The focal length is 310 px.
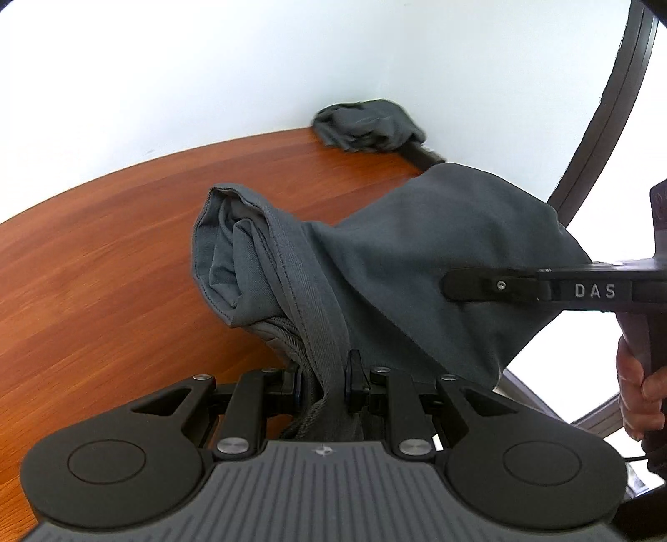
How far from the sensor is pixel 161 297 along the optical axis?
375mm

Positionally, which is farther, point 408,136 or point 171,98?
point 408,136

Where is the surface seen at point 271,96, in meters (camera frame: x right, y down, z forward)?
(-0.149, -0.509, 0.734)

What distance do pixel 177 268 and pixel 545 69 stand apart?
1088 mm

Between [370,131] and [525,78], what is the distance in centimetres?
54.5

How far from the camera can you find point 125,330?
327 millimetres

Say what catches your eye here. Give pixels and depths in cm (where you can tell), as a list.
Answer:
- worktop [104, 271]: 37.7 cm
- grey garment [396, 259]

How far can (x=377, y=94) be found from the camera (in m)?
1.00

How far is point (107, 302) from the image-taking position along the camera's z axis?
344mm

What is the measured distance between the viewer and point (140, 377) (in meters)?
0.29

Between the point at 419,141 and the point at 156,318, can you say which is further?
the point at 419,141

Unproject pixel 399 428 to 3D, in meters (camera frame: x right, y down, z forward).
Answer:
(0.017, 0.035, 0.067)

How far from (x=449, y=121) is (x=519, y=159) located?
26.8 cm

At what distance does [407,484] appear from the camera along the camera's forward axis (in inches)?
1.85

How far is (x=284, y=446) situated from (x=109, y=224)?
21.74 inches

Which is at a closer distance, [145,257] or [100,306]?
[100,306]

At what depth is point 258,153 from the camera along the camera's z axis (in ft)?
2.38

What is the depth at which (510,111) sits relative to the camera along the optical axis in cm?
72.5
